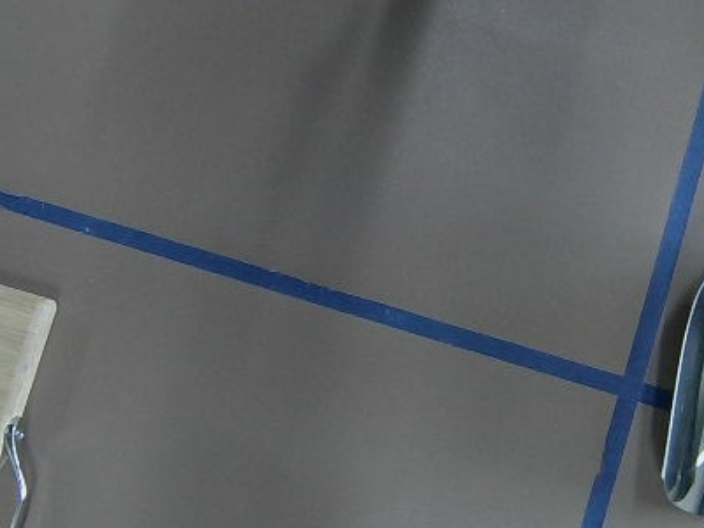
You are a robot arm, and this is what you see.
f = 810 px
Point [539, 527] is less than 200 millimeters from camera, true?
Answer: No
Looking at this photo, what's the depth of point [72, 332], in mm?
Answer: Approx. 415 millimeters
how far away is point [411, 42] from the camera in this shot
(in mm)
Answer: Approx. 429 millimeters
